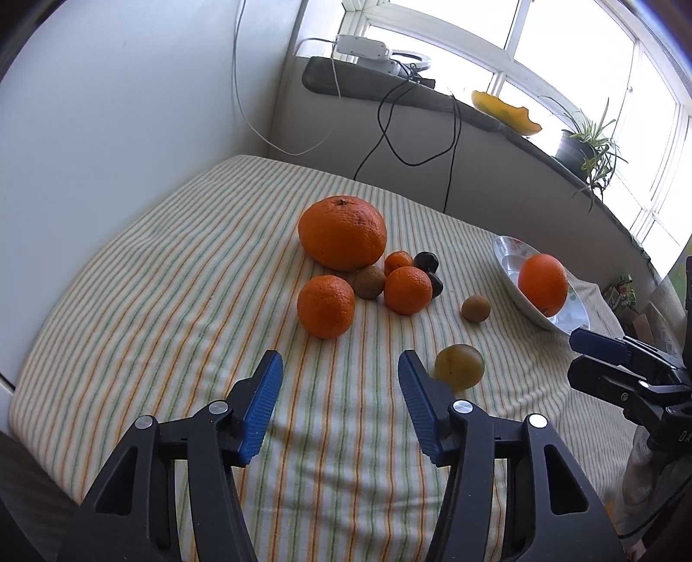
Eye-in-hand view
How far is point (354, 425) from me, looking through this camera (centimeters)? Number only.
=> 13
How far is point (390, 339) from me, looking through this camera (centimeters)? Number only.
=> 18
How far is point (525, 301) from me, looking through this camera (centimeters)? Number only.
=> 22
